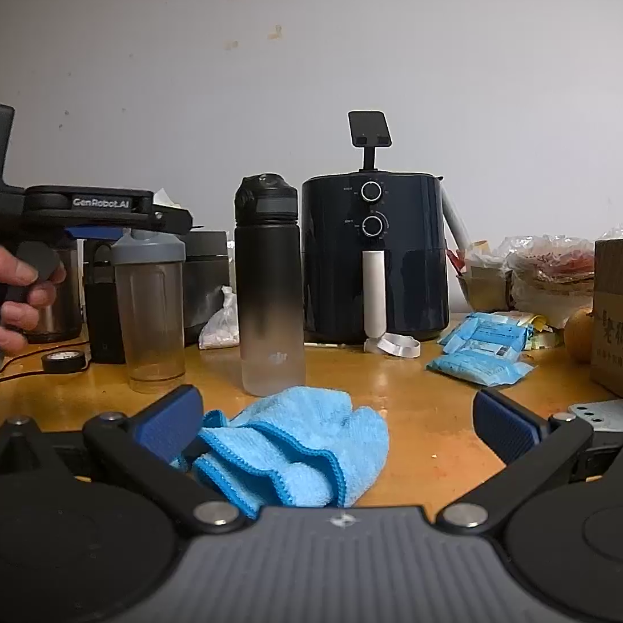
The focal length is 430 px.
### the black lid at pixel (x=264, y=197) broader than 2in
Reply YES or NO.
YES

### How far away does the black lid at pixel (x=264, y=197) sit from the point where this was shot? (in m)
0.435m

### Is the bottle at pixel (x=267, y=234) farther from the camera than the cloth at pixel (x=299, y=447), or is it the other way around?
The bottle

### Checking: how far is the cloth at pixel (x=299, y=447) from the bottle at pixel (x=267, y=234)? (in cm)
26.7cm

